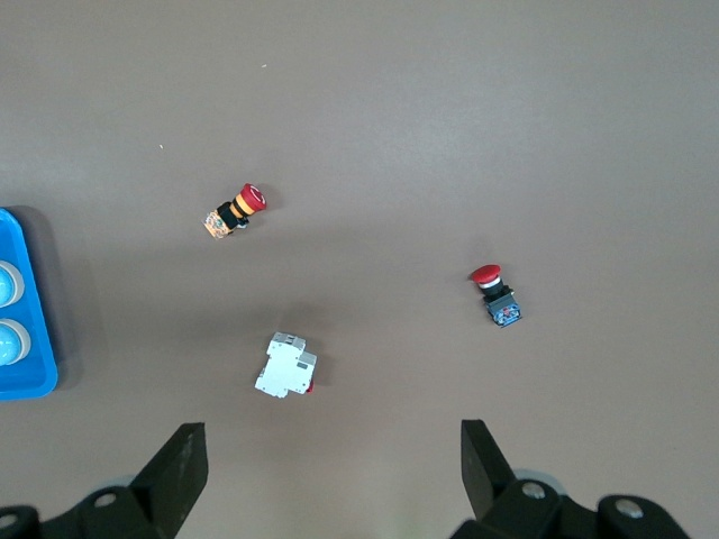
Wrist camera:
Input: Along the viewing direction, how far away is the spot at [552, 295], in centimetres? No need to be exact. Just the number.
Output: 59
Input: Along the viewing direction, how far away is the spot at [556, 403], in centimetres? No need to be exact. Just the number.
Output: 62
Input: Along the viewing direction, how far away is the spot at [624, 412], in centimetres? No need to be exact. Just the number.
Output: 62
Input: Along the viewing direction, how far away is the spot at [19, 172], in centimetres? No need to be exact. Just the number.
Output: 57
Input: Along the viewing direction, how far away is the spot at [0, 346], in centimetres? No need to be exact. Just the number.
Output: 57
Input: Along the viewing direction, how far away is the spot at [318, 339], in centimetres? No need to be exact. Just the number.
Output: 61
